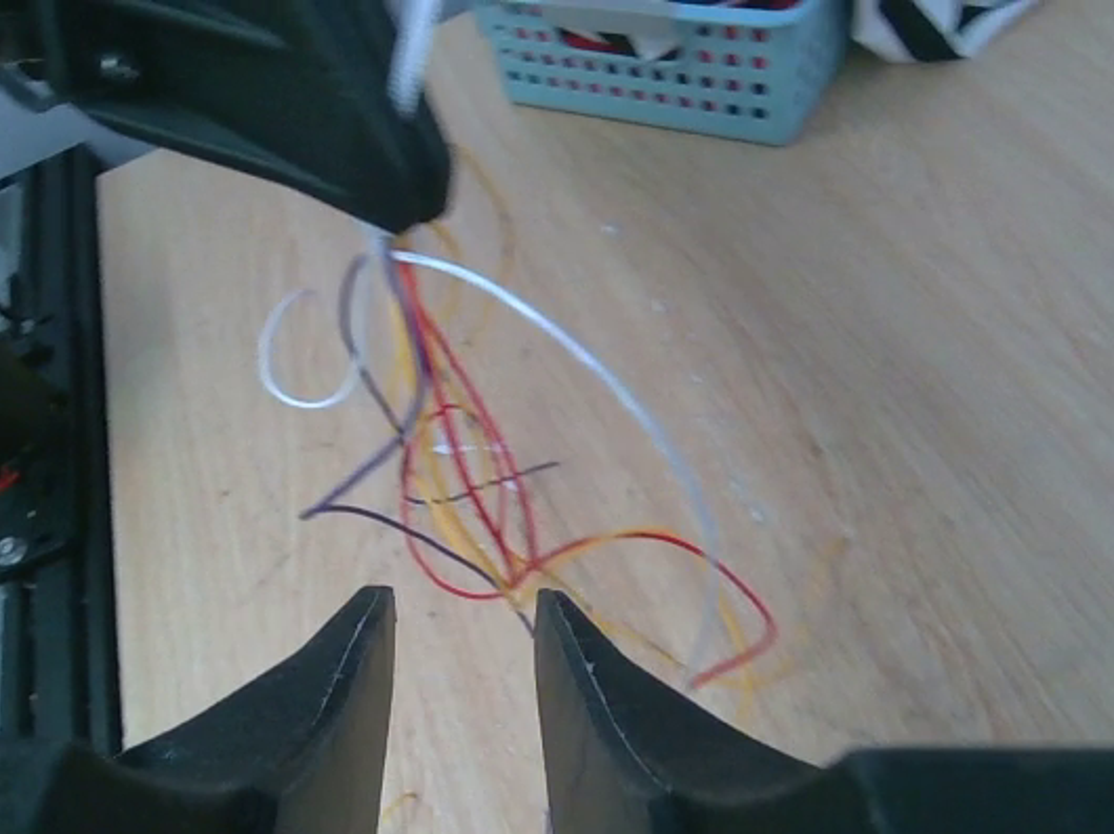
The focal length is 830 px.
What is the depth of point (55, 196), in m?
0.643
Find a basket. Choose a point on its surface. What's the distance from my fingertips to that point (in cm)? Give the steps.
Where the fingertips would meet: at (456, 609), depth: about 14.9 cm
Basket: at (747, 74), depth: about 43.1 cm
Forward = object depth - fingertip depth = 43.1 - 14.9 = 28.2 cm
Right of the fingertips: about 14.2 cm
Down from the fingertips: about -24.7 cm
Straight-line distance = sqrt(forward^2 + right^2 + down^2) = sqrt(28.2^2 + 14.2^2 + (-24.7)^2) = 40.1 cm
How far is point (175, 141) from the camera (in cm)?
16.3
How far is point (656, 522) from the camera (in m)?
0.362
